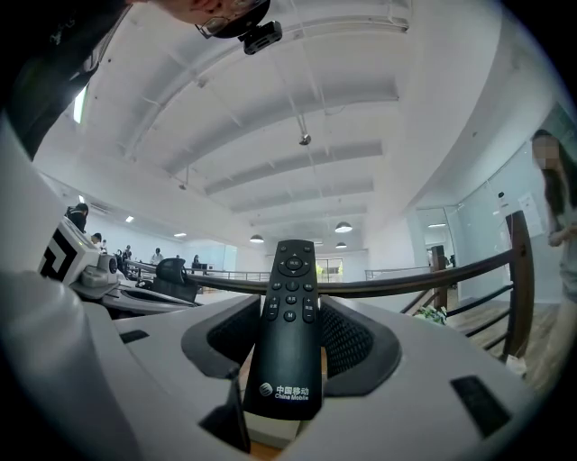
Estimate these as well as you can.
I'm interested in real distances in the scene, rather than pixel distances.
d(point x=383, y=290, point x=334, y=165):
3.6 meters
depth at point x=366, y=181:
3.9 meters
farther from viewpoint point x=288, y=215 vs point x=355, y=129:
Point x=288, y=215
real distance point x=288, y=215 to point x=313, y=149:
3.4 meters
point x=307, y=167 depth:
3.5 meters
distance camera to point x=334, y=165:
3.4 meters
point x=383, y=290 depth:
0.5 meters
